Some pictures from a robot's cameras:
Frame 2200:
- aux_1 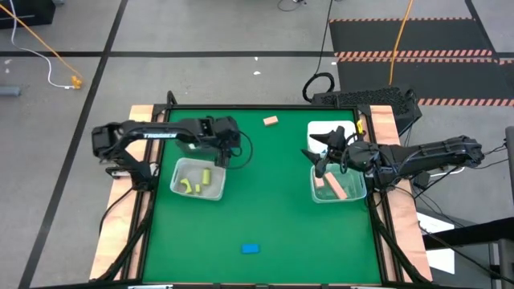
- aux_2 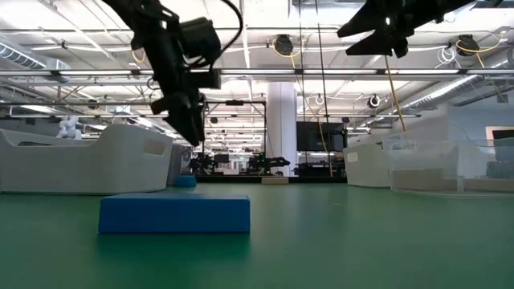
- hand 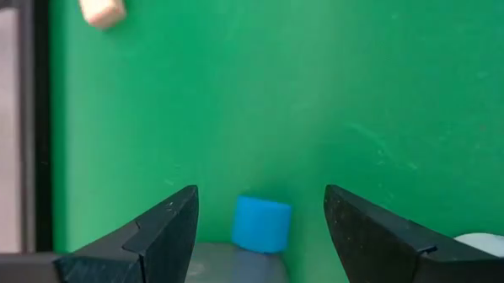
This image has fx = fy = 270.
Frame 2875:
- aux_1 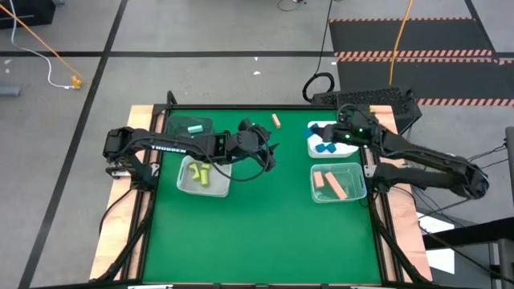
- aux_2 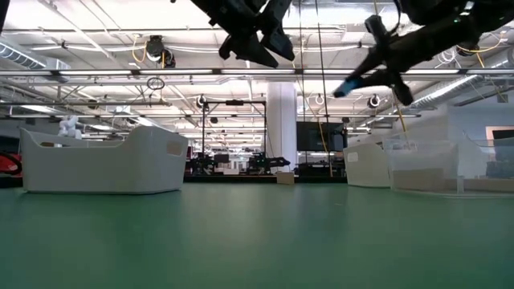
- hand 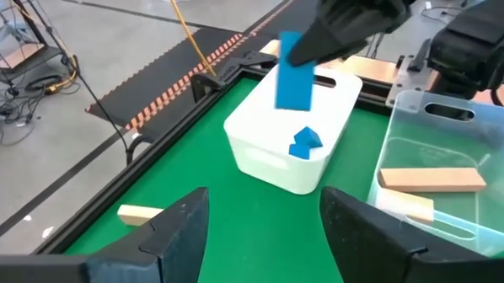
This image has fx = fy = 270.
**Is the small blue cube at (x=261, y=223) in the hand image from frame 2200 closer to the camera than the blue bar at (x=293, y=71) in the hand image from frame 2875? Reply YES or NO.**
YES.

